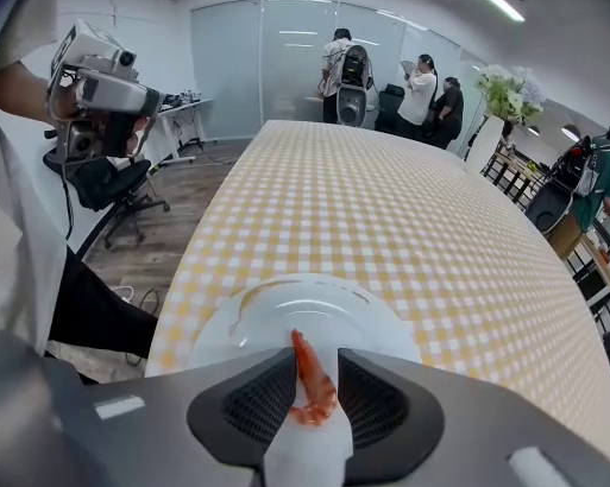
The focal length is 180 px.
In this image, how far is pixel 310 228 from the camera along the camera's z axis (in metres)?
0.194

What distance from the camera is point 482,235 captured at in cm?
21.5

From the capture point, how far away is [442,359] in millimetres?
102

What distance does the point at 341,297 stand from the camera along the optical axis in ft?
0.434

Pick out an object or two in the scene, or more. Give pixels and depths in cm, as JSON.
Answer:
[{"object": "white plate", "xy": [294, 305], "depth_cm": 12.9}, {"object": "small orange-red shrimp", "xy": [313, 384], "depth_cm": 9.1}]

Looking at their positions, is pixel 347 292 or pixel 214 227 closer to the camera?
pixel 347 292

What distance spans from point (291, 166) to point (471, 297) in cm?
31.6

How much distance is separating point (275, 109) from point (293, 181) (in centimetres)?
315.2

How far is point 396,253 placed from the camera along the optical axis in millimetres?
176

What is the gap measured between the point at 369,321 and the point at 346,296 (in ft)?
0.084

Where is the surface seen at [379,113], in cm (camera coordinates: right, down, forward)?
(116.3, -212.5, 242.7)

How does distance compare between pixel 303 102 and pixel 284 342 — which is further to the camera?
pixel 303 102

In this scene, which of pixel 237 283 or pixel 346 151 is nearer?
pixel 237 283

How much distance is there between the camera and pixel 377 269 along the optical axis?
0.528ft

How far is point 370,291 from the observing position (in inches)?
5.67

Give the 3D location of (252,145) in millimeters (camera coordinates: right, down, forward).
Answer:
(-118, -220, 373)

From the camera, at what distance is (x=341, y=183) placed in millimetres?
270

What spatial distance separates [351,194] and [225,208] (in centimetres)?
17.0
